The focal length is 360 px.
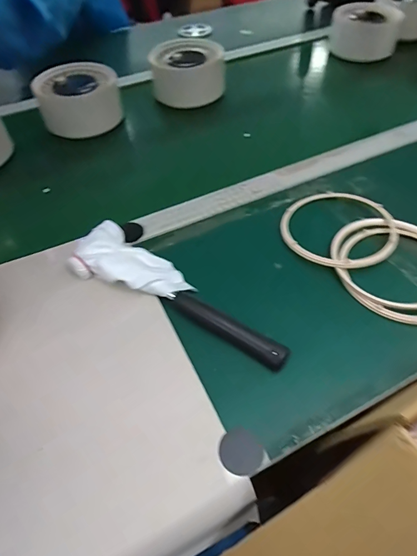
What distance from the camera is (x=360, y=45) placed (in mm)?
828

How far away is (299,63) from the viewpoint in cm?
104.1

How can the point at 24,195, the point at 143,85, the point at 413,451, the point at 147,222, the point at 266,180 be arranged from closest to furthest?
1. the point at 413,451
2. the point at 147,222
3. the point at 266,180
4. the point at 24,195
5. the point at 143,85

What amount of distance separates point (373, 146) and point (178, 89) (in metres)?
0.396

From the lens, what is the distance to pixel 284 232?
1.497 ft

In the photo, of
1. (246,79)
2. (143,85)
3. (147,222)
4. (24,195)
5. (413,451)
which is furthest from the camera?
(246,79)

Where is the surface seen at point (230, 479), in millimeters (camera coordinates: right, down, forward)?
(18, 165, 294)

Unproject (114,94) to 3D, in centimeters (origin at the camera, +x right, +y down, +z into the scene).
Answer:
(-18.0, -35.1, 68.7)

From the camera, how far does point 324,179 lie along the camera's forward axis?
54.3cm

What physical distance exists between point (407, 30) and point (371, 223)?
0.719 m

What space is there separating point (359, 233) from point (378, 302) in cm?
10.6

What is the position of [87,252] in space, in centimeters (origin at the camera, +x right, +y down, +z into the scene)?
(-13.9, -2.9, 41.3)

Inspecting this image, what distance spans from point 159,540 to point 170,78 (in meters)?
0.753

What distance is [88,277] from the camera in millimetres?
422

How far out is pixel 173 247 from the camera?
1.534 feet

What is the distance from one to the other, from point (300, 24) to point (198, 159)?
704 mm

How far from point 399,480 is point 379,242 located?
31.8 centimetres

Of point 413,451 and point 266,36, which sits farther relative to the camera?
point 266,36

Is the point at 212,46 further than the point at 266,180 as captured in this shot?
Yes

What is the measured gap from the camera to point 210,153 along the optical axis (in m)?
0.692

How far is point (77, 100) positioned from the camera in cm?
62.1

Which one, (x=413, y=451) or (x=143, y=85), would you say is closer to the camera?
(x=413, y=451)

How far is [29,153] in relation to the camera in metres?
0.592
